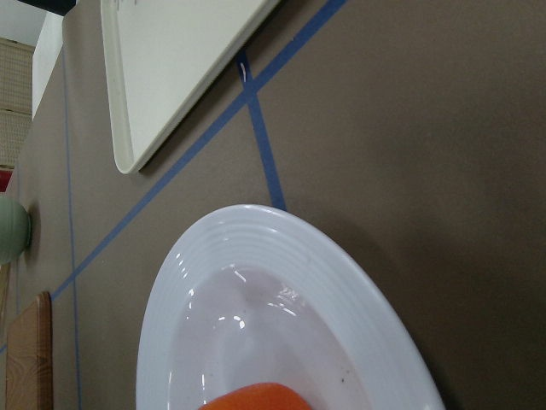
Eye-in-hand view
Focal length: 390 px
Question: Under 0.5 metres from the camera, the point at (198, 24)?
Answer: Yes.

Question: Can you tell how far the point at (223, 203) is from the camera? In metres, please.
Answer: 0.267

Question: what's the real distance the point at (275, 45) to the point at (404, 383)
In metres, please.
Answer: 0.190

Question: Given the point at (222, 180) and the point at (404, 383), return the one farther from the camera.
Answer: point at (222, 180)

